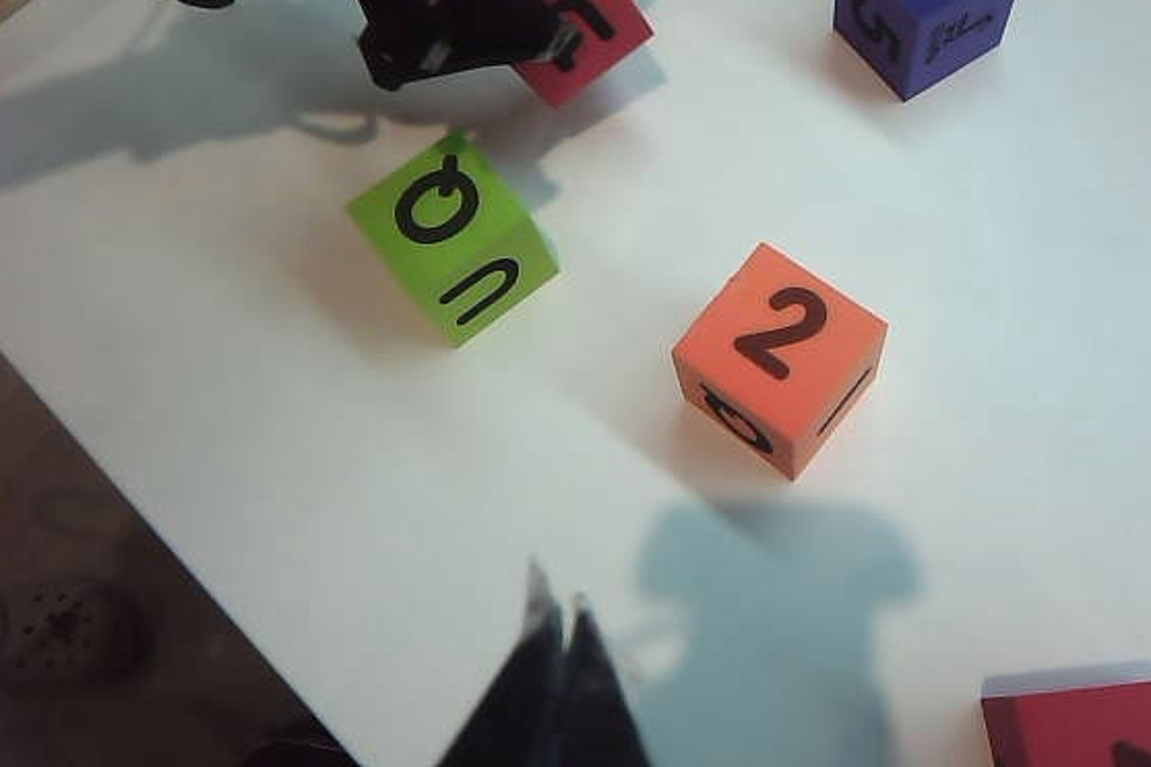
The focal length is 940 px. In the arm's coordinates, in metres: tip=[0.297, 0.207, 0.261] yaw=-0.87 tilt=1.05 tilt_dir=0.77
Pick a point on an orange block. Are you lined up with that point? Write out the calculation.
Orange block: pixel (775, 358)
Going straight down, the gripper lands at: (714, 733)
Gap right in the picture ≈ 0.024 m
Gap up in the picture ≈ 0.105 m
Picture right, in the arm's axes = (cos(yaw), sin(yaw)) = (cos(-0.87), sin(-0.87)) = (0.645, -0.764)
Picture up, in the arm's axes = (-sin(yaw), cos(yaw)) = (0.764, 0.645)
Move = gap right × picture right + gap up × picture up = 0.024 × (0.645, -0.764) + 0.105 × (0.764, 0.645) = (0.096, 0.049) m
Goal = tip + move = (0.297, 0.207) + (0.096, 0.049) = (0.393, 0.256) m
Length of the move = √(0.096² + 0.049²) = 0.108 m
Lined up (within 0.02 m)? 0.108 ≥ 0.02, so no
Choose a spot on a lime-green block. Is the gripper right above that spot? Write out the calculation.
Lime-green block: pixel (445, 224)
Going straight down, the gripper lands at: (714, 733)
Gap right in the picture ≈ -0.091 m
Gap up in the picture ≈ 0.160 m
Picture right, in the arm's axes = (cos(yaw), sin(yaw)) = (cos(-0.87), sin(-0.87)) = (0.645, -0.764)
Picture up, in the arm's axes = (-sin(yaw), cos(yaw)) = (0.764, 0.645)
Move = gap right × picture right + gap up × picture up = -0.091 × (0.645, -0.764) + 0.160 × (0.764, 0.645) = (0.064, 0.173) m
Goal = tip + move = (0.297, 0.207) + (0.064, 0.173) = (0.361, 0.380) m
Length of the move = √(0.064² + 0.173²) = 0.184 m
Lined up (within 0.02 m)? 0.184 ≥ 0.02, so no
